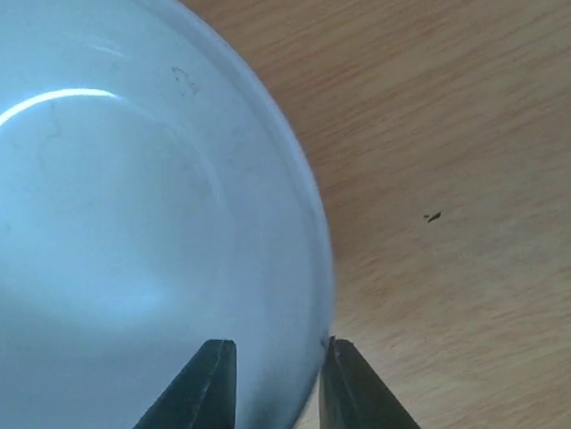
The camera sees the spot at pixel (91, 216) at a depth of 12.8 cm.
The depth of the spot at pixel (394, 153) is 12.4 cm.
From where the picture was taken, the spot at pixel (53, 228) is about 12.9 cm away.
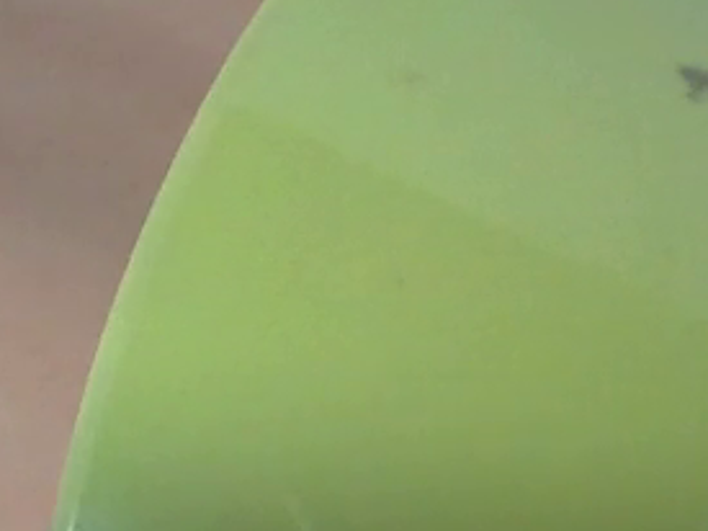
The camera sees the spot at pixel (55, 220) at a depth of 41.4 cm.
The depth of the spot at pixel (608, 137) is 6.5 cm.
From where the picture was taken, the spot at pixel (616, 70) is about 6.7 cm away.
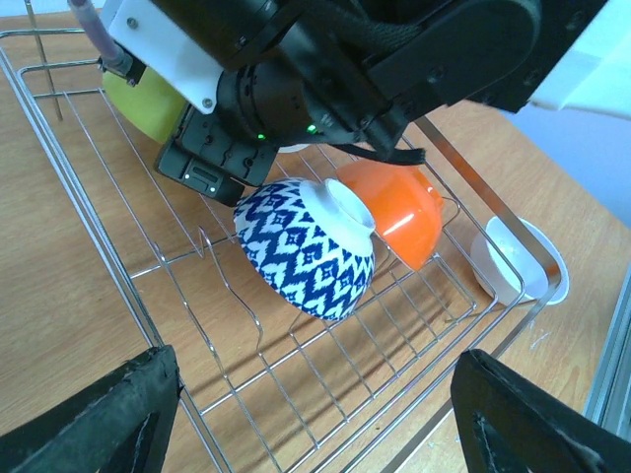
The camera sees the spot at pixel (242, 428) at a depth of 27.6 cm.
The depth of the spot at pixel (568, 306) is 48.0 cm.
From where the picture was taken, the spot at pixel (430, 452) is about 31.8 cm away.
